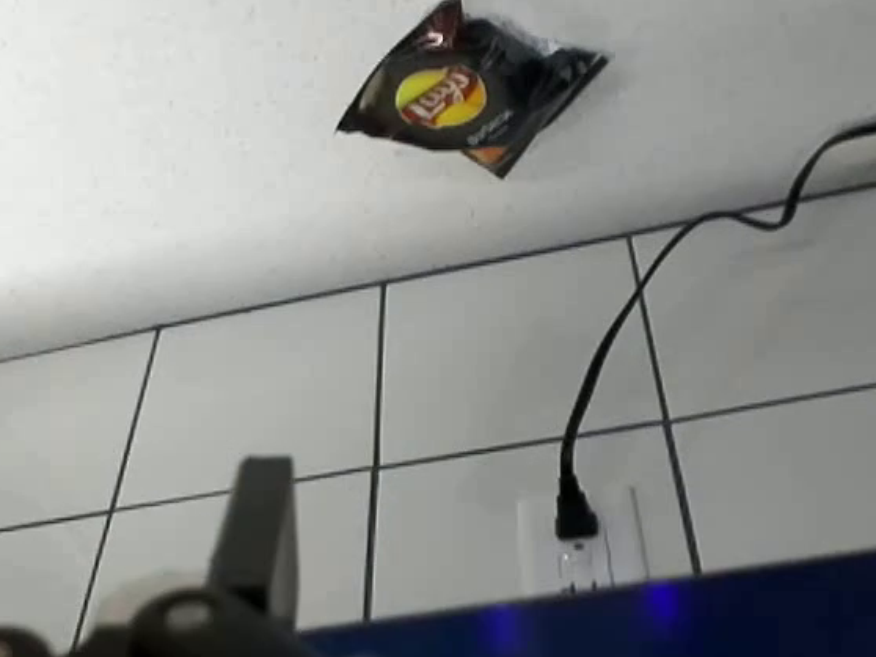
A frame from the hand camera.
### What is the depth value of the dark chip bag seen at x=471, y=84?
763 mm

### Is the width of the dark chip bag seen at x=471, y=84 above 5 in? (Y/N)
N

